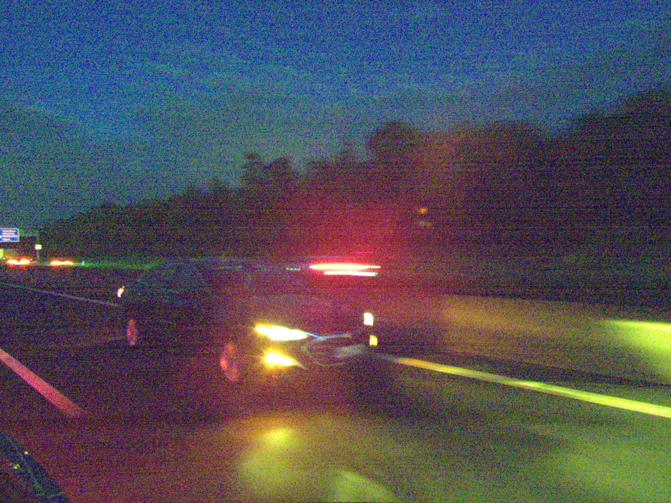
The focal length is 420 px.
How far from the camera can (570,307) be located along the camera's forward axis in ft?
18.2

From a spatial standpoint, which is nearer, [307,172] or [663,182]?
[663,182]

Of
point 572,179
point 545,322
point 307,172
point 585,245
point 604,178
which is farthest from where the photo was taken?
point 307,172

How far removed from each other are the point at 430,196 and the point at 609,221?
1144 centimetres

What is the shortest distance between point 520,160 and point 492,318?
25.9 meters

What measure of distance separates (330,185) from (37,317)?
34685 mm

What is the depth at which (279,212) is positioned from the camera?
54.9 meters

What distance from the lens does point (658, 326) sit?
482 cm

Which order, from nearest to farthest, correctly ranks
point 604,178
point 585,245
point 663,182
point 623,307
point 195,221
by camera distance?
point 623,307
point 663,182
point 585,245
point 604,178
point 195,221

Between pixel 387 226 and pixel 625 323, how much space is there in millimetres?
29875

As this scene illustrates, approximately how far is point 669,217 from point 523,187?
8.17 metres

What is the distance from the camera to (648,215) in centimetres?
2426

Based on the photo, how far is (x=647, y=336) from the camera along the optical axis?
4.89 metres

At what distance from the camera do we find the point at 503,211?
2891cm

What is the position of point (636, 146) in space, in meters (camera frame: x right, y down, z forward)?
(19.56, -6.61, 26.31)

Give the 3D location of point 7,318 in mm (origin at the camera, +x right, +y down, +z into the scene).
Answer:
(-8499, 1691, 11261)

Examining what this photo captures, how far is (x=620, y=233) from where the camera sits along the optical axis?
79.6 ft

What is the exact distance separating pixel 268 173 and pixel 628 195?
47601 mm

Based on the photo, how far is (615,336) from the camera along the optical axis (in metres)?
5.11

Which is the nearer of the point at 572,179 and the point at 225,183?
the point at 572,179

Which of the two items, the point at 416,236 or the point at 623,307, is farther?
the point at 416,236

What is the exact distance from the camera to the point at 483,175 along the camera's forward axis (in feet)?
92.1

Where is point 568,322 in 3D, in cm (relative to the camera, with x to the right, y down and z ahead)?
(315, 92, 551)
